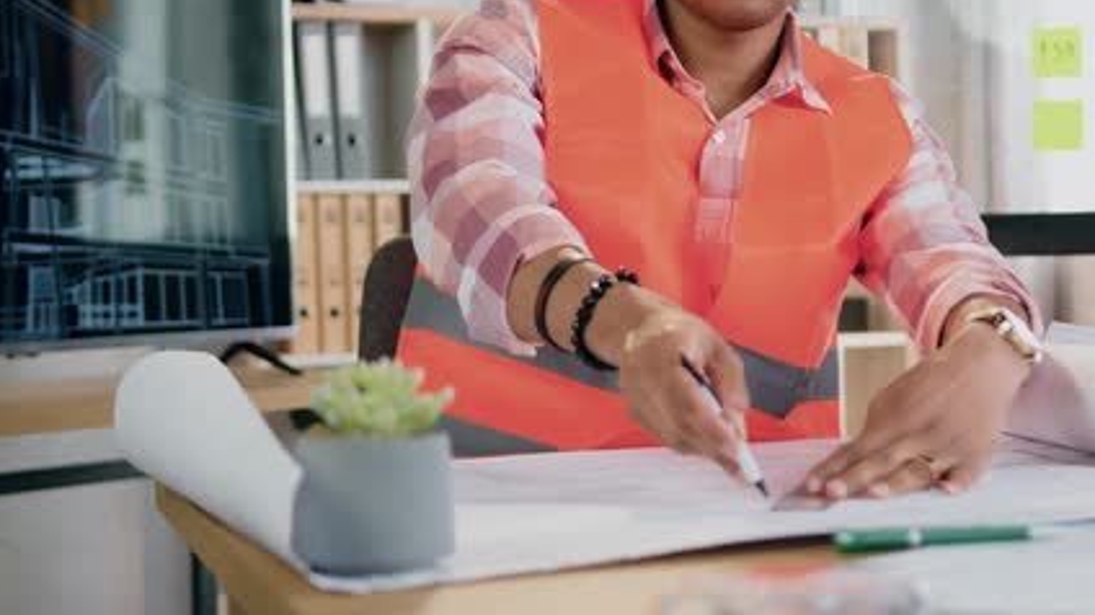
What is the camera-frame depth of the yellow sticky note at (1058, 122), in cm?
205.3
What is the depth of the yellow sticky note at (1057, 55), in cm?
205.1
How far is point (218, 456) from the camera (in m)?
0.925
